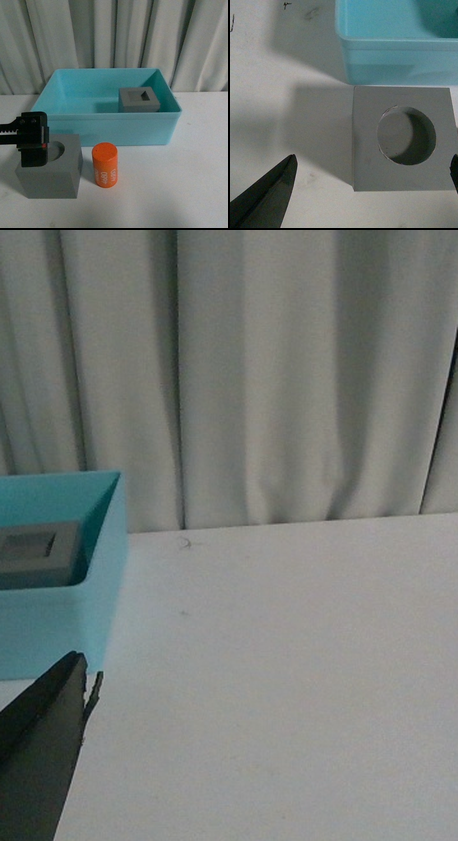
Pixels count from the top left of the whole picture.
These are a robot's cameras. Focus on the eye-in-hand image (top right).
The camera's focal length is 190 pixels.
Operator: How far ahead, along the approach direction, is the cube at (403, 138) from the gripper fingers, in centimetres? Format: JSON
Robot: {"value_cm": 6.0}
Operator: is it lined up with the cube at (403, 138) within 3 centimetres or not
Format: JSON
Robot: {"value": false}
